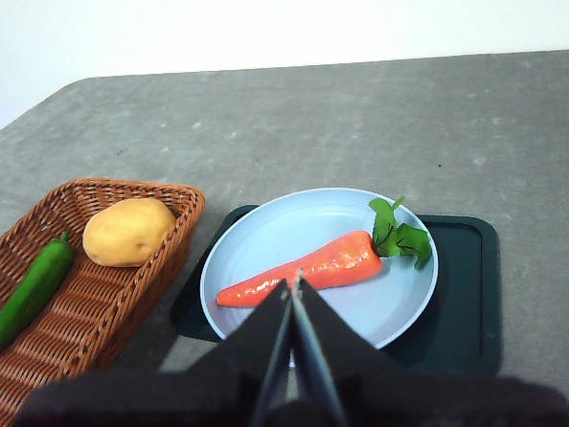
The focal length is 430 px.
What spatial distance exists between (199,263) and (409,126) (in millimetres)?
307

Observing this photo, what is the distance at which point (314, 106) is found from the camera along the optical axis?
2.057 ft

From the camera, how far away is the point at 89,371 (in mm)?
311

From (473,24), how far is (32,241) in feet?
2.082

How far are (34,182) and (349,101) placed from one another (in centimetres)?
47.0

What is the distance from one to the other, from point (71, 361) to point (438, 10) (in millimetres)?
630

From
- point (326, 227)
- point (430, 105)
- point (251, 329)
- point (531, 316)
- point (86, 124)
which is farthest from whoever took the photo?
point (86, 124)

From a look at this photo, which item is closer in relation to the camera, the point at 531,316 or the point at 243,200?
the point at 531,316

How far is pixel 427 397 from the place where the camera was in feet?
0.178

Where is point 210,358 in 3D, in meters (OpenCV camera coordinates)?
(-0.014, 0.028, 0.085)

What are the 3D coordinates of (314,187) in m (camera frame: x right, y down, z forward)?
(0.034, -0.030, 0.485)

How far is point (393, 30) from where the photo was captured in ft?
2.174

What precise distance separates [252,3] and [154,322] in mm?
552

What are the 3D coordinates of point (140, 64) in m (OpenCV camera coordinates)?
(-0.289, -0.300, 0.872)

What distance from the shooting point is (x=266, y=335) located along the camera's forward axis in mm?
93

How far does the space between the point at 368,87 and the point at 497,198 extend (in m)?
0.295

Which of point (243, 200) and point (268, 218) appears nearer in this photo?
point (268, 218)

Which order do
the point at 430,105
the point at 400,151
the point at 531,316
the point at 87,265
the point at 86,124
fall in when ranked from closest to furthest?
the point at 531,316 < the point at 87,265 < the point at 400,151 < the point at 430,105 < the point at 86,124

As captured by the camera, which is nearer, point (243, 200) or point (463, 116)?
point (243, 200)

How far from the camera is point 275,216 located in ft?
1.398

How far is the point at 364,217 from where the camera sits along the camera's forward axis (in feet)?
1.325

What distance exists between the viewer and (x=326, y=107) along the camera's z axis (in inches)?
24.30

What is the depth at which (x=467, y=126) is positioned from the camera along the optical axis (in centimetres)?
50.8
